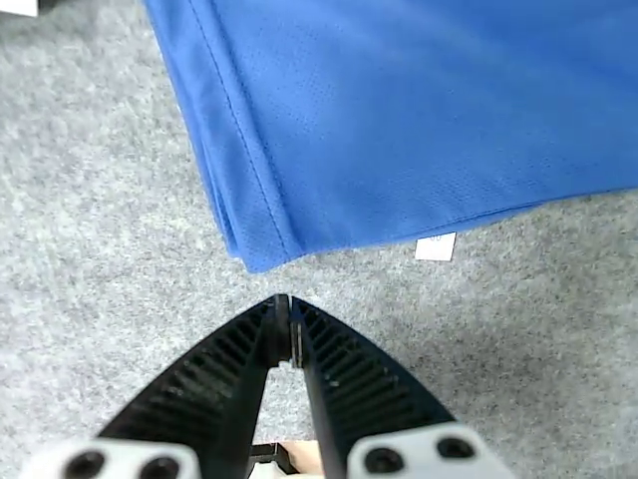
how far away is point (538,364) from the camera in this shot
Give it in cm.
=> 19.2 centimeters
Measure the straight-line distance from point (538,364) to point (233,230). Give it in cm.
=> 13.9 centimeters
Work out how far point (568,126) is from the camera's viewpoint. Give it in cm.
=> 15.7 centimeters
